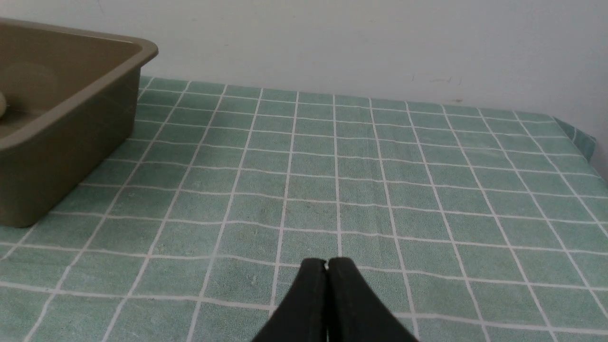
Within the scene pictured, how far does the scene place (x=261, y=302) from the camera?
0.293 m

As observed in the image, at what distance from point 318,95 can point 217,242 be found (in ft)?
0.955

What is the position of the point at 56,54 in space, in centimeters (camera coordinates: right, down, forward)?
(-25.9, -12.5, 43.6)

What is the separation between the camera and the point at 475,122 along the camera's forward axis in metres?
0.533

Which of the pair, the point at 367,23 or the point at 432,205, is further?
the point at 367,23

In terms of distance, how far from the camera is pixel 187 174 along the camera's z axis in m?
0.410

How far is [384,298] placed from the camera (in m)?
0.303

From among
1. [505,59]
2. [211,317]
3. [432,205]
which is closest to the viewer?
[211,317]

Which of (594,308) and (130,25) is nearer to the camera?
(594,308)

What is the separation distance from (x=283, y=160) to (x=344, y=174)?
0.064m

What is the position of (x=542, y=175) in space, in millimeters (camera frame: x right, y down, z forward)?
(236, -3, 447)

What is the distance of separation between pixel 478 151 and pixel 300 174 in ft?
0.669

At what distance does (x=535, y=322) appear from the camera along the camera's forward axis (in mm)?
294

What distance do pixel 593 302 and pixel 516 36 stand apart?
1.123ft

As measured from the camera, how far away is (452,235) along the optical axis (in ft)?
1.183

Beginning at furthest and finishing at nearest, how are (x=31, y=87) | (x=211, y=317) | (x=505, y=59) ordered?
1. (x=505, y=59)
2. (x=31, y=87)
3. (x=211, y=317)

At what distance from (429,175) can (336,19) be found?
22.6cm

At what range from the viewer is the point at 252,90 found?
567 mm

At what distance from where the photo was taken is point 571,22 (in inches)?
20.28

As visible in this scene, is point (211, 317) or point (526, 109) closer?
point (211, 317)

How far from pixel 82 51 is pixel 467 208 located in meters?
0.400

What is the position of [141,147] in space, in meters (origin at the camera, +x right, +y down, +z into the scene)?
(-0.175, -0.031, 0.440)

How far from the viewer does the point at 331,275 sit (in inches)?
4.06
